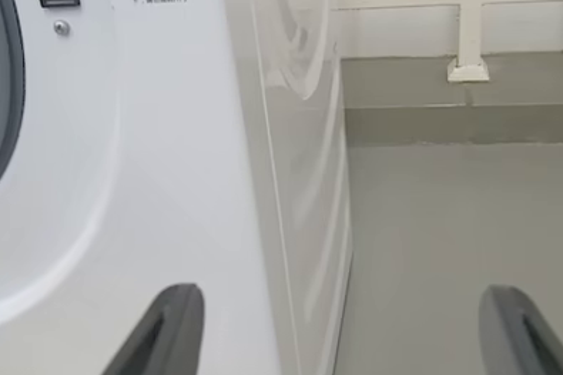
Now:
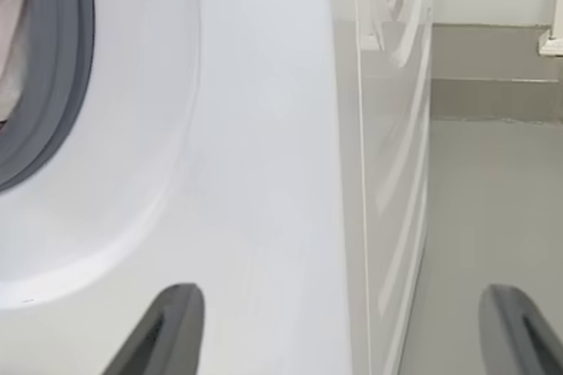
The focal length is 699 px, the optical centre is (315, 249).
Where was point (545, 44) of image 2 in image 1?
[452, 72]
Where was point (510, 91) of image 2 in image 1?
[425, 116]
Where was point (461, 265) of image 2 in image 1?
[387, 279]
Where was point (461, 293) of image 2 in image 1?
[388, 303]
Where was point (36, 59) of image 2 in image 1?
out of view
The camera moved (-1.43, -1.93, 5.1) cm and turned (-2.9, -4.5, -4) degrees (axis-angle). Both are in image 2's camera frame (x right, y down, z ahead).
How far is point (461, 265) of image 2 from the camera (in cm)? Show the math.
In image 1: (387, 279)
Lens distortion: small
Without the rotation = (387, 279) rotated by (2.9, 4.5, 4) degrees = (442, 251)
Disparity in x = 442 - 461 = -19 px
Pixels from centre = 442 - 315 = 127 px
Depth = (focal length * move right - pixels from centre * move ahead) / disparity = (699 * (-1.43) - 127 * 5.1) / (-19) = (-999.57 - 647.7) / (-19) = -1647.27 / (-19) = 86.7 cm
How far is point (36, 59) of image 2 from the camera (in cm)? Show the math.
In image 1: out of view, so can't triangulate
Depth by eye ~ 39.2 cm
